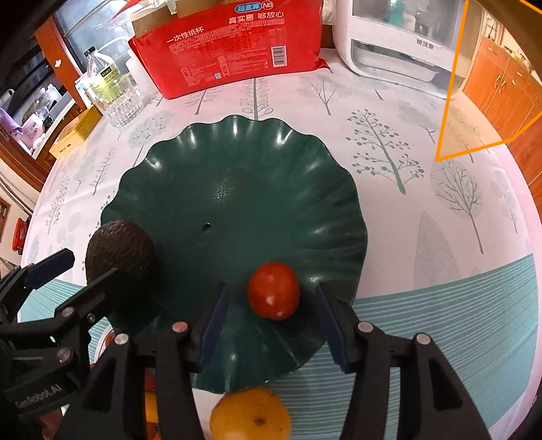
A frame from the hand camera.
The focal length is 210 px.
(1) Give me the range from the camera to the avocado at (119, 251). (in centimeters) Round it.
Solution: Somewhere near 11cm.
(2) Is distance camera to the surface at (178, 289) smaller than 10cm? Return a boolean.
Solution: False
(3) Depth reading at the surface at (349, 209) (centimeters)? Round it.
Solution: The camera is 14cm from the surface at (349, 209).
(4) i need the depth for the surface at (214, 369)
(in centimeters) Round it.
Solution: Maybe 11cm.
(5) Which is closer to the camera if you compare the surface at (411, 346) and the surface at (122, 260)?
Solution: The surface at (411, 346) is closest.
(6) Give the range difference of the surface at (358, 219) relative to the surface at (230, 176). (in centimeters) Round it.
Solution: Approximately -5cm.
